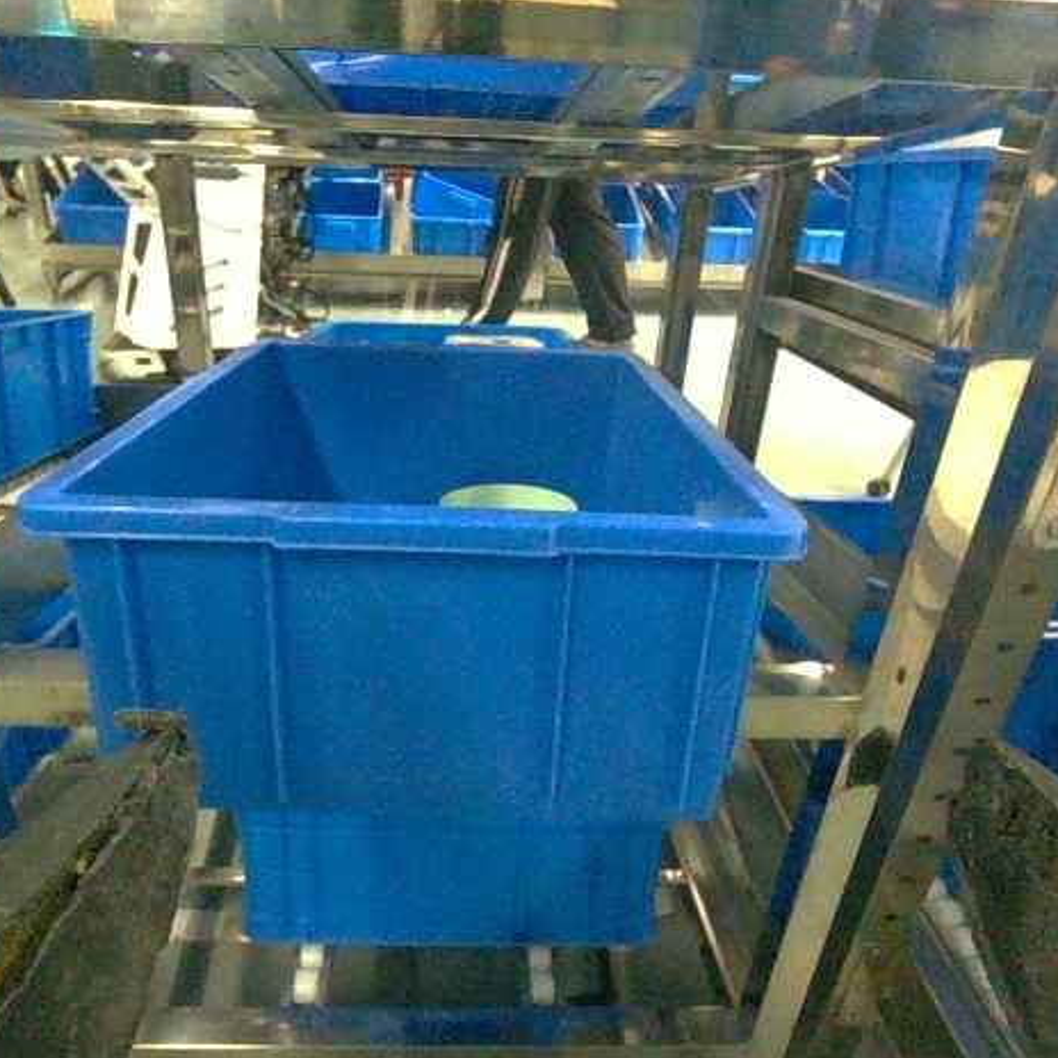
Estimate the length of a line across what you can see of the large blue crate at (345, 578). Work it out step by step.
Physical size ≈ 31.1 cm
Opposite edges: (74, 569), (762, 592)
Size in pixels = sqrt((762 - 74)^2 + (592 - 569)^2) = 688 px
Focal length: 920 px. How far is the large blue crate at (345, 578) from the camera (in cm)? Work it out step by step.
Distance = focal length * physical size / size in pixels = 920 * 31.1 / 688 = 41.6 cm
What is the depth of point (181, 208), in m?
1.116
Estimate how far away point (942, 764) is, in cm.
71.0
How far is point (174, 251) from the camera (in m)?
1.146
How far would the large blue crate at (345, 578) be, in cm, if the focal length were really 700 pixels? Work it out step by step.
Distance = focal length * physical size / size in pixels = 700 * 31.1 / 688 = 31.6 cm
